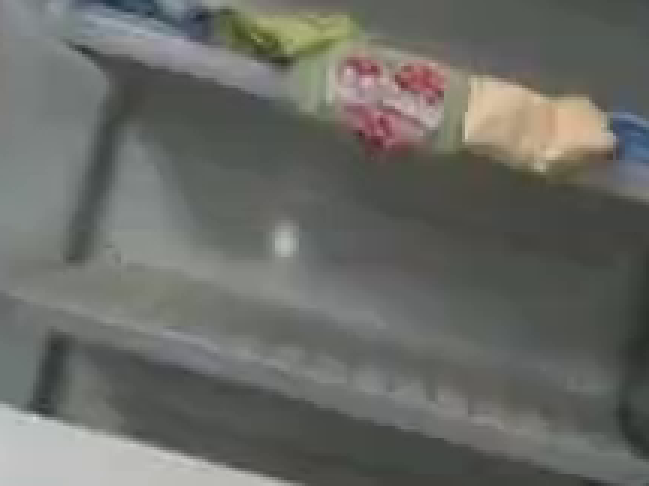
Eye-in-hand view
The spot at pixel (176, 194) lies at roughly 1.69 m from the camera.
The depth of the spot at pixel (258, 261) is 1.68 m.
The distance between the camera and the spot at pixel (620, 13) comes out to 1.59 m.
